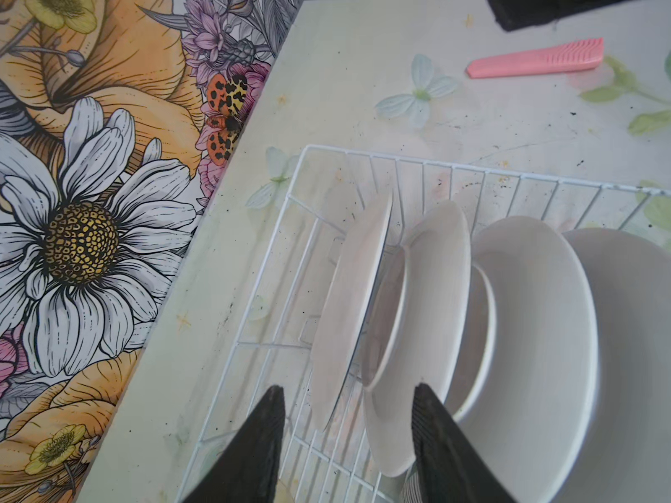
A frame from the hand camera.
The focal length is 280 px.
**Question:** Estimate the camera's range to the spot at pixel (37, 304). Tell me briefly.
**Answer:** The camera is separated from the spot at pixel (37, 304) by 364 millimetres.

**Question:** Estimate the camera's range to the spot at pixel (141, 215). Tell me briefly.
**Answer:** The camera is separated from the spot at pixel (141, 215) by 432 millimetres.

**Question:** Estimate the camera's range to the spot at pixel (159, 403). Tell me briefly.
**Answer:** The camera is separated from the spot at pixel (159, 403) by 435 millimetres.

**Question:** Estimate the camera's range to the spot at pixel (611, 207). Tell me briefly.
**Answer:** The camera is separated from the spot at pixel (611, 207) by 274 millimetres.

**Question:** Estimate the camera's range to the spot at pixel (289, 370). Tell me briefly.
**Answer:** The camera is separated from the spot at pixel (289, 370) by 368 millimetres.

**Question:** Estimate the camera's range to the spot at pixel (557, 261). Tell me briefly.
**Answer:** The camera is separated from the spot at pixel (557, 261) by 149 millimetres.

